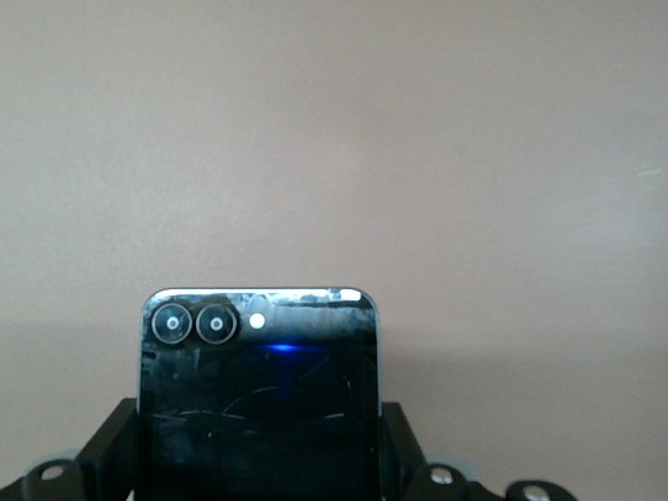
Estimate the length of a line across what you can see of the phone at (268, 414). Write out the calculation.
True size ≈ 7.6 cm
Edges: (138, 414), (380, 414)
Size in pixels = 380 - 138 = 242 px
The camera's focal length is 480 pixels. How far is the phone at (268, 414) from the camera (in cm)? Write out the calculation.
Distance from the camera = focal length * true size / size in pixels = 480 * 7.6 / 242 = 15.1 cm
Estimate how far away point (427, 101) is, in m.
0.30
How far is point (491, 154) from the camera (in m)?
0.30
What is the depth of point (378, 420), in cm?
14.7
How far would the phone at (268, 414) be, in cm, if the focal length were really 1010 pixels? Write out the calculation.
Distance from the camera = focal length * true size / size in pixels = 1010 * 7.6 / 242 = 31.7 cm
